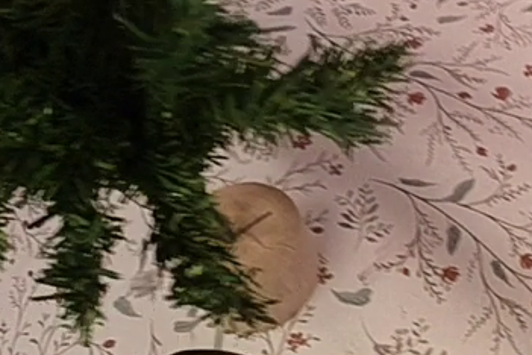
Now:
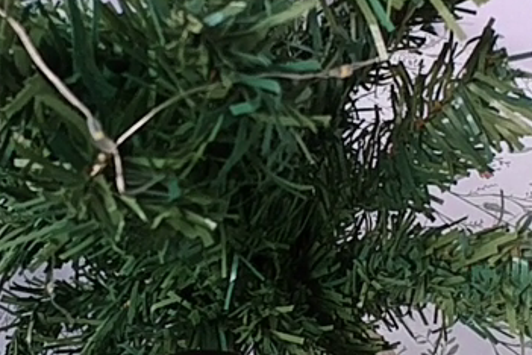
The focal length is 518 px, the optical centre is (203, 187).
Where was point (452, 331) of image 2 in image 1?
[372, 191]
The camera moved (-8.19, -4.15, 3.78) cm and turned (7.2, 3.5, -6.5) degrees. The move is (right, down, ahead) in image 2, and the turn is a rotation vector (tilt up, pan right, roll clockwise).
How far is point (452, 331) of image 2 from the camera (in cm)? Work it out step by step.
In image 1: (372, 191)
Lens distortion: too large to triangulate
Depth ≈ 33.6 cm
